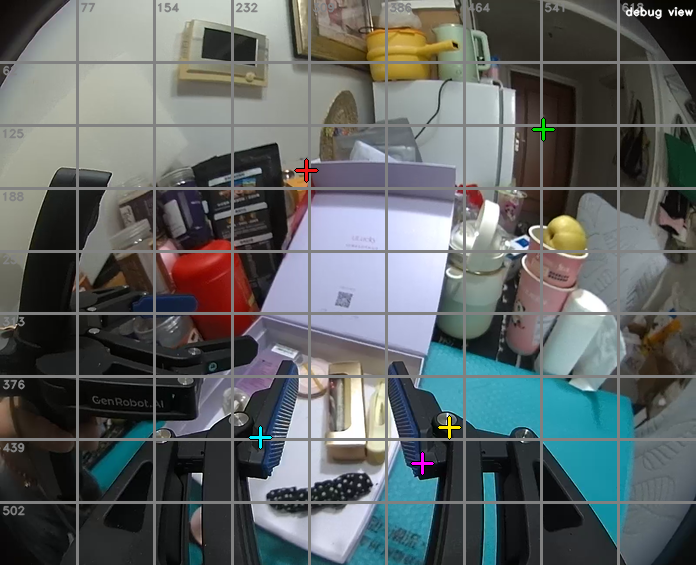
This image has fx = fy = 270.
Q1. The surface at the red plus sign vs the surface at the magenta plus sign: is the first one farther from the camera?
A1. yes

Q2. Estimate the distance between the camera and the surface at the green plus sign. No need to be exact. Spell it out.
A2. two hundred fourteen centimetres

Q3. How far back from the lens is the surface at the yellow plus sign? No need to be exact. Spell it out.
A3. seven centimetres

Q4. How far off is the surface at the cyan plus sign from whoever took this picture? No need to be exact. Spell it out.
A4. seven centimetres

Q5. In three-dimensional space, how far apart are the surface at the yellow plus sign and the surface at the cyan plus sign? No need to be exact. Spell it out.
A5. six centimetres

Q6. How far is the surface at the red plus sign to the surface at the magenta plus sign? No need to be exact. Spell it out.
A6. seventy-seven centimetres

